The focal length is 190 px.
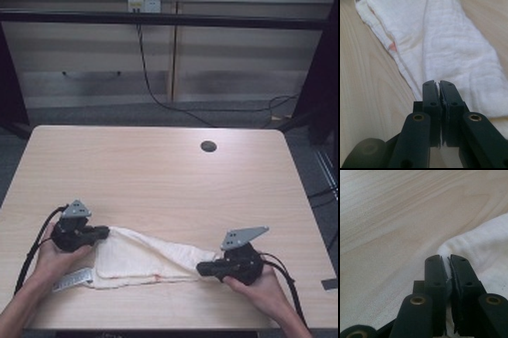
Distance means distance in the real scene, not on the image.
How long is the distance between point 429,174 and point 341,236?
9.7 centimetres

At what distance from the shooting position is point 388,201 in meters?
0.148

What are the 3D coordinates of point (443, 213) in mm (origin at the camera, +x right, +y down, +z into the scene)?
(15, -32, 148)

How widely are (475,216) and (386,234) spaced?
7.2 centimetres

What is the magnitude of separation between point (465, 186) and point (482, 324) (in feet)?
0.438

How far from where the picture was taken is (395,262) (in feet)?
0.395

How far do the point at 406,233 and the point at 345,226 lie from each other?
0.139 feet

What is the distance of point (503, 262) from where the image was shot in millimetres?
115

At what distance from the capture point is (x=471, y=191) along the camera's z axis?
6.50 inches

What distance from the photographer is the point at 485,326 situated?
2.42 inches

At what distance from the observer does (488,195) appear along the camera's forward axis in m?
0.165

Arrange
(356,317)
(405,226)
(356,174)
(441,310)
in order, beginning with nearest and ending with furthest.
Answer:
(441,310) → (356,317) → (405,226) → (356,174)

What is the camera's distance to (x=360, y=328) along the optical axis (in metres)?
0.060

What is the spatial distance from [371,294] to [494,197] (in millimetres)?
131

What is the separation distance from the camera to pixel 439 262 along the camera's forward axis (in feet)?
0.303

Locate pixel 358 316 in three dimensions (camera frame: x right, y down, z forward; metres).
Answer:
(-0.036, 0.034, 0.101)

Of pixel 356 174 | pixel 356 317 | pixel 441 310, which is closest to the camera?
pixel 441 310

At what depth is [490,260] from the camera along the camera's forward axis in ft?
0.371

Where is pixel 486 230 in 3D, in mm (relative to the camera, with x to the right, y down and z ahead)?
(41, -16, 123)

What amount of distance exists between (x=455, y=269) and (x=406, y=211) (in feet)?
0.251

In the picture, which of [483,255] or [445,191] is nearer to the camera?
[483,255]

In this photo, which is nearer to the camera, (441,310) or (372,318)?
(441,310)

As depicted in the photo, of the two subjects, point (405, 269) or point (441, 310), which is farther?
point (405, 269)
